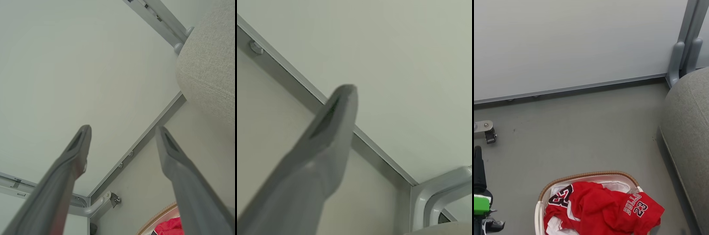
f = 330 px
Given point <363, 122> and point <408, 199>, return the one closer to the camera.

point <363, 122>

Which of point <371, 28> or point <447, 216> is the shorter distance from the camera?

point <371, 28>

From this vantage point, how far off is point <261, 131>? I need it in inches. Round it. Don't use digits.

twenty-nine inches

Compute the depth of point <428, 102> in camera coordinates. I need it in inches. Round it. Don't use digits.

thirty inches

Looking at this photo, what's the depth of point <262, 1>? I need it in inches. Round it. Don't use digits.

twenty-six inches

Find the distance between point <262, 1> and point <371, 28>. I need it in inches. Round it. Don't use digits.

nine inches

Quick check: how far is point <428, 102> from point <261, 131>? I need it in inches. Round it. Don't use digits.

fifteen inches

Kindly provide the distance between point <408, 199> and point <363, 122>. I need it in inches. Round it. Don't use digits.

fourteen inches

